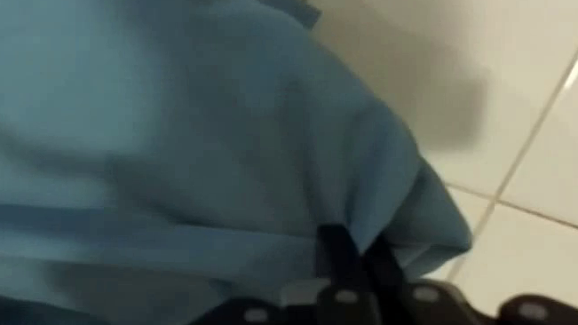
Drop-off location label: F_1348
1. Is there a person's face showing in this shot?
No, there is no face in view.
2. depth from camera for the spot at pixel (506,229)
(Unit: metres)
0.306 metres
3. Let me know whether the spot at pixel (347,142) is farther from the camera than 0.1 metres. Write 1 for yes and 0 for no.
1
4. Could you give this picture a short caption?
Gripper at a blue cloth
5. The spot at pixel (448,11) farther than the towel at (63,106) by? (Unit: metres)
0.061 metres
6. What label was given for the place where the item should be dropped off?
F_1348
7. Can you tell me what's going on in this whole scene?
A blue piece of fabric with soft folds fills much of the view, with pale tiles beside it. Dark gripper parts reach in from the bottom edge and meet the fabric where it bunches up. The image is a bit blurry, and shadows fall on the tiles.
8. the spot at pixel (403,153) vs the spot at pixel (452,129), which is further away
the spot at pixel (452,129)
